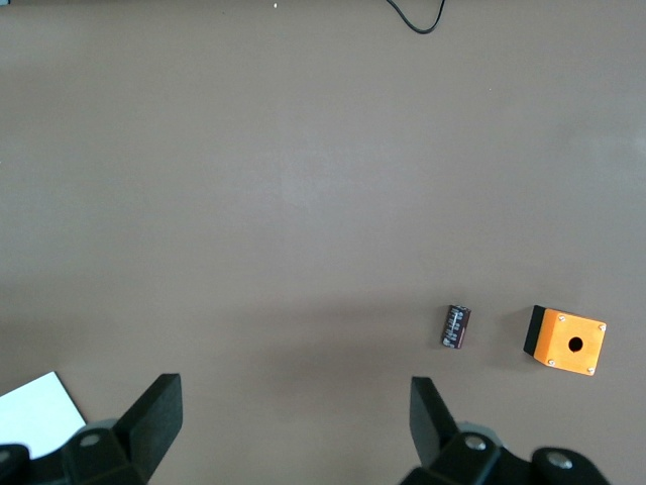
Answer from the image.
**Question:** What's the z-distance of pixel (144, 156) from the camera?
(A) 34.7 in (B) 23.6 in (C) 51.0 in
**Answer:** B

**Question:** Say the depth of the small dark cylinder near (456, 326).
(A) 23.0 in (B) 42.7 in
**Answer:** A

**Question:** If I drew a straight line from the small dark cylinder near (456, 326) to pixel (552, 74), how long would it be?
(A) 35.1 in (B) 16.2 in
**Answer:** B

**Question:** Based on this photo, what's the distance between pixel (144, 156) and pixel (130, 257)?
(A) 6.2 in (B) 2.9 in
**Answer:** A

